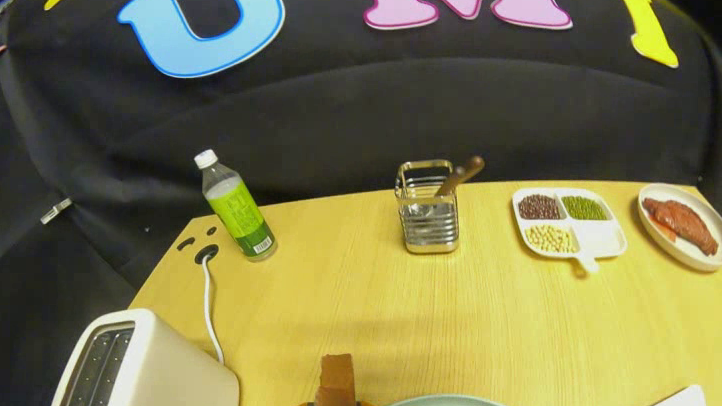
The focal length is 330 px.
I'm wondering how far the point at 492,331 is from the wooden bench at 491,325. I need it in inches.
0.3 in
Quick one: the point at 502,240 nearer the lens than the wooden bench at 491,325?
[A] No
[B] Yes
[A]
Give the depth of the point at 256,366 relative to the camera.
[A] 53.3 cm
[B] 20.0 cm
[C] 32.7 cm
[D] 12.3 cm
[C]
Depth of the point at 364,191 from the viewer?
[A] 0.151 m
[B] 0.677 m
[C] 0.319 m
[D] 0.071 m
[B]
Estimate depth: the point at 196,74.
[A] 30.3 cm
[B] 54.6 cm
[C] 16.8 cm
[B]
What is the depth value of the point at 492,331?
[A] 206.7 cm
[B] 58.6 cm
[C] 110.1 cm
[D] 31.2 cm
[D]
